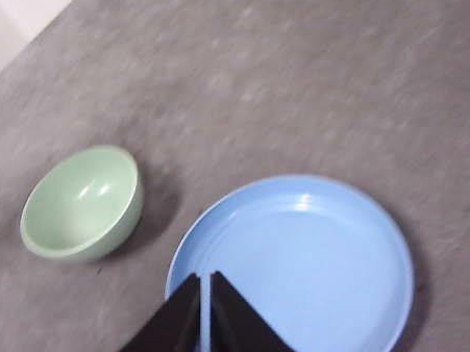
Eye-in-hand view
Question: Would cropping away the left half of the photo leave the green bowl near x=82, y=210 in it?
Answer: no

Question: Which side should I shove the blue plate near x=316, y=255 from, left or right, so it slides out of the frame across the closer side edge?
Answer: left

